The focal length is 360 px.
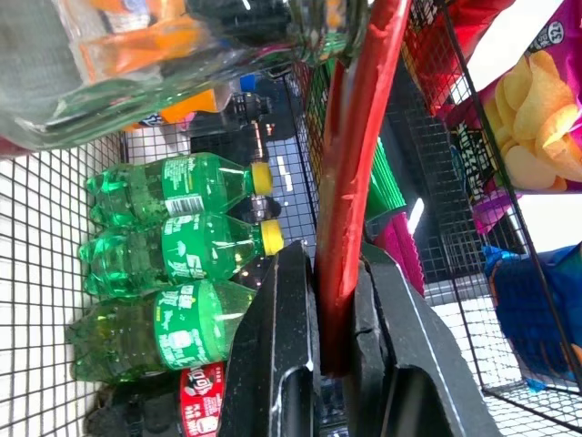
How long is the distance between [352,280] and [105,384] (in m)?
0.31

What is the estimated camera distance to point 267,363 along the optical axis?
60 mm

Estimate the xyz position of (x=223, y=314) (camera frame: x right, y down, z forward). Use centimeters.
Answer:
(-4.7, 7.3, 27.1)

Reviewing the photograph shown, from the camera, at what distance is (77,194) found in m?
0.31

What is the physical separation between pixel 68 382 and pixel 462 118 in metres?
0.41

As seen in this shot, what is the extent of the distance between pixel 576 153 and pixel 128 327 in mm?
349

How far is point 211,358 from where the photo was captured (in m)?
0.27

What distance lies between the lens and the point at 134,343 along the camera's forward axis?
26.2 cm

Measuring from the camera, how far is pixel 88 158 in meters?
0.34

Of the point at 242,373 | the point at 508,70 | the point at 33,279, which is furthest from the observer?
the point at 508,70

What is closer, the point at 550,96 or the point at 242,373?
the point at 242,373

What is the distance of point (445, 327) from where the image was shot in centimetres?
6.5

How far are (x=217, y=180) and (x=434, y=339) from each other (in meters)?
0.30

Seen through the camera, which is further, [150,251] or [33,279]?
[150,251]

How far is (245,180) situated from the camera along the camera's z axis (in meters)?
0.36

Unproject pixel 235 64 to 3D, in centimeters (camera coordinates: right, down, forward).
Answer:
(-1.0, -3.1, 7.3)

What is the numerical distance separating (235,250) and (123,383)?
0.14m

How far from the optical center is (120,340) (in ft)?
0.87

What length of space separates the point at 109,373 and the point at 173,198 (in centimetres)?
15.1

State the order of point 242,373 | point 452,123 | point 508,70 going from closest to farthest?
1. point 242,373
2. point 508,70
3. point 452,123

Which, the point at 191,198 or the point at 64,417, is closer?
the point at 64,417

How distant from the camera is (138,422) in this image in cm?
26.4

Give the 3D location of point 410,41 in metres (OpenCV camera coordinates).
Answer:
(0.145, -0.205, 0.414)
